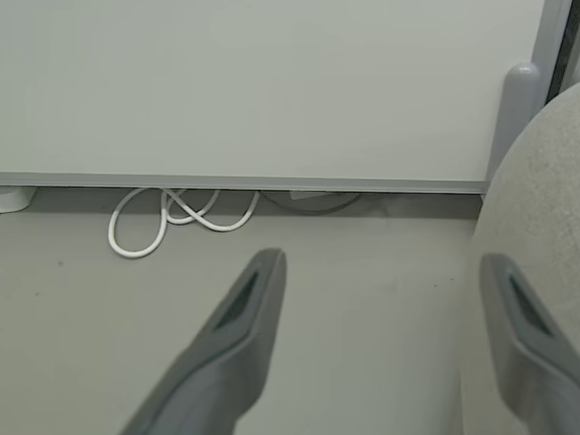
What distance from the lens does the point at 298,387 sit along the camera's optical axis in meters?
0.52

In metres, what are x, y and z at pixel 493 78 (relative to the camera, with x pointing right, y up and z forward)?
(0.237, 0.165, 0.554)

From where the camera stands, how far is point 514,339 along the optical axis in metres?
0.07

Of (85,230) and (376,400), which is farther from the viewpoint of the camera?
(85,230)

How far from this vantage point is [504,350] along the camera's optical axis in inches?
3.12

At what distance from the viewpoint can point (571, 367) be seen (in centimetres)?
6.8

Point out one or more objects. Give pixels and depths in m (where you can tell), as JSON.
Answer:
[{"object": "white partition panel", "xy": [147, 31], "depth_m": 0.585}, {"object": "loose white cable", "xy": [180, 220]}]

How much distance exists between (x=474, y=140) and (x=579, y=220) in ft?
1.41

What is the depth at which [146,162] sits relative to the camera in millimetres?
695

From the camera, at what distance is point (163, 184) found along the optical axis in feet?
2.33

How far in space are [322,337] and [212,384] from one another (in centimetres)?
50.1

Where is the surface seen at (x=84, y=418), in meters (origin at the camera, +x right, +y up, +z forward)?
(-0.200, -0.198, 0.517)

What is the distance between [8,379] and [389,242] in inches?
18.34

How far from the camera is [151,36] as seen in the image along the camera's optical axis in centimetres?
58.7

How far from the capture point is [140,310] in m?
0.62

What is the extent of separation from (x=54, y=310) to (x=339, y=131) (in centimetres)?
40.2

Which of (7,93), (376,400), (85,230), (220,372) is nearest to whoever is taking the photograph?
(220,372)

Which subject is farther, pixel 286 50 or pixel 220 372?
pixel 286 50
